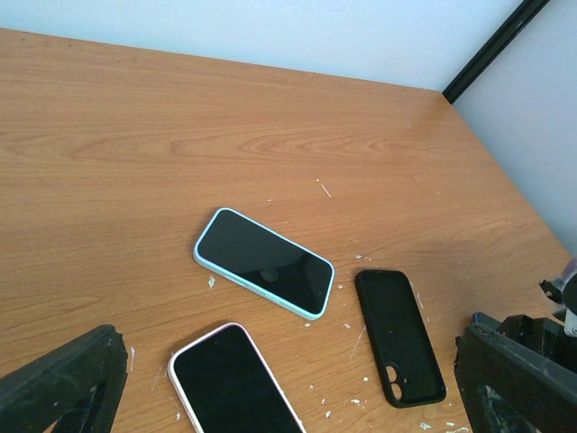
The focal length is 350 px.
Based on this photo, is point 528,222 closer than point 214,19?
No

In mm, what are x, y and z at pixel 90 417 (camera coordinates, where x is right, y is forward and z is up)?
(-45, 81, -46)

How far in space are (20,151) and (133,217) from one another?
13.1cm

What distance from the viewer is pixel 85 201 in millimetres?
349

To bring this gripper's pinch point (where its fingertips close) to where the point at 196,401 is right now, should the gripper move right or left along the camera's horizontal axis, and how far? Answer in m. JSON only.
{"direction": "left", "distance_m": 0.072}

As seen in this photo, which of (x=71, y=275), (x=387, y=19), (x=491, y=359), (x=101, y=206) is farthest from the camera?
(x=387, y=19)

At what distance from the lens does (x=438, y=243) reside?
1.731 ft

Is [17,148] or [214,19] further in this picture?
[214,19]

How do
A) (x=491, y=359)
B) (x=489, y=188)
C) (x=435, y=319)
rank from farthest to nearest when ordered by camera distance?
(x=489, y=188) > (x=435, y=319) > (x=491, y=359)

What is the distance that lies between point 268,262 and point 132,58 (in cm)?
35.8

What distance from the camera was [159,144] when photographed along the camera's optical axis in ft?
1.398

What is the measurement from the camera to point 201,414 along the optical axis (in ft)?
0.902

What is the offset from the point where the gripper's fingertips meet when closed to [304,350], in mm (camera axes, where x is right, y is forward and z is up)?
(17, 256, -98)

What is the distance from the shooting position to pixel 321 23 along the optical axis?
23.61 inches

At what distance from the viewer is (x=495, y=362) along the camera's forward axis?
7.6 centimetres

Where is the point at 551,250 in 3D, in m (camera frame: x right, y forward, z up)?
(0.491, 0.645, -0.061)

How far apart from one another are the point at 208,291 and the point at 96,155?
0.643ft

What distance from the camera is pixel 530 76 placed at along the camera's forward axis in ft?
2.416

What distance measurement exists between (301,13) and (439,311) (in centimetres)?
49.9

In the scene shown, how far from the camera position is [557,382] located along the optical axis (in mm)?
61

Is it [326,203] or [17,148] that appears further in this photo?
[326,203]

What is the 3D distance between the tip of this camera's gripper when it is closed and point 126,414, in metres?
0.240

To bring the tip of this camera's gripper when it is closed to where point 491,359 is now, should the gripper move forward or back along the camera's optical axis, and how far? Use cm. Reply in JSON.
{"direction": "back", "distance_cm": 1.8}

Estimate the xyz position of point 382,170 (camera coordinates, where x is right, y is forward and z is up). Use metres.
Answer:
(0.159, 0.577, 0.076)

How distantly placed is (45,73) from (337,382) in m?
0.485

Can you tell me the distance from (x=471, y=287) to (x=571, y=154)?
0.408m

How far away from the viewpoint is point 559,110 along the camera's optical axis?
0.694 m
